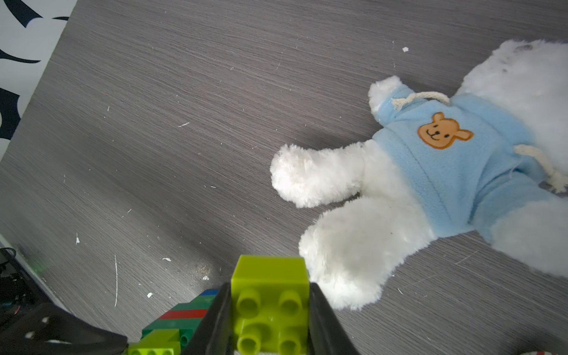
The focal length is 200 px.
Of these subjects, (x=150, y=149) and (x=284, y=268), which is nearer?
(x=284, y=268)

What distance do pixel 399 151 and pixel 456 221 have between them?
70mm

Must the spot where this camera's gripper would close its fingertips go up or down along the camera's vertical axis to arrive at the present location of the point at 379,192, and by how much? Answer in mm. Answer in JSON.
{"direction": "up", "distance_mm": 38}

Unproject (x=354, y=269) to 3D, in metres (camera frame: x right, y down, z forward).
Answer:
(0.054, 0.056, 0.132)

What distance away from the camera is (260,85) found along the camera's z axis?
0.330 meters

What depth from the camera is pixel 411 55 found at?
27.7 cm

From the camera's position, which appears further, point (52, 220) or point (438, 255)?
point (52, 220)

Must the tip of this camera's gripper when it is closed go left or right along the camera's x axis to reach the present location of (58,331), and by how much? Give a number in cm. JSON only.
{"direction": "left", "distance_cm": 18.0}

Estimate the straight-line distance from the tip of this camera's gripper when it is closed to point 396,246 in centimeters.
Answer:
12.1

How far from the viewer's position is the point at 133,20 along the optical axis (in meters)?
0.431

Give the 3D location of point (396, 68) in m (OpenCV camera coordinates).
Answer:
(0.173, -0.144, 0.279)

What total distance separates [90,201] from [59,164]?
0.423ft

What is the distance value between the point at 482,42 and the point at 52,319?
21.17 inches

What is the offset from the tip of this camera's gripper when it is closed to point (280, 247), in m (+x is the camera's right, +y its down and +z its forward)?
(0.010, 0.041, 0.189)

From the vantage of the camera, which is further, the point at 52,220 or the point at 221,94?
the point at 52,220

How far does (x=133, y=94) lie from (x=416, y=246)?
1.674ft

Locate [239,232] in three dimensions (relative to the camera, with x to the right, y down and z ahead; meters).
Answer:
(-0.052, 0.076, 0.303)

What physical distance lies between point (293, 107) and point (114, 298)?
16.82 inches

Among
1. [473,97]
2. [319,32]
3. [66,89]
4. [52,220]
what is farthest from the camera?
[66,89]

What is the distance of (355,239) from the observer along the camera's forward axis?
5.58 inches

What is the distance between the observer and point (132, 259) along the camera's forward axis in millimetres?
345

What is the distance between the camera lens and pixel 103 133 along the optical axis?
0.405 meters

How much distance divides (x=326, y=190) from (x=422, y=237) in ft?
0.303

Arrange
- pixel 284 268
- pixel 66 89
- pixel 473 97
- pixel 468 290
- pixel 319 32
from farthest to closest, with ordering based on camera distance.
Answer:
pixel 66 89
pixel 319 32
pixel 468 290
pixel 473 97
pixel 284 268

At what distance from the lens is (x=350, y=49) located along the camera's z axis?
30.1 centimetres

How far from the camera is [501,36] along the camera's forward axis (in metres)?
0.252

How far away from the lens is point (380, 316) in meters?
0.242
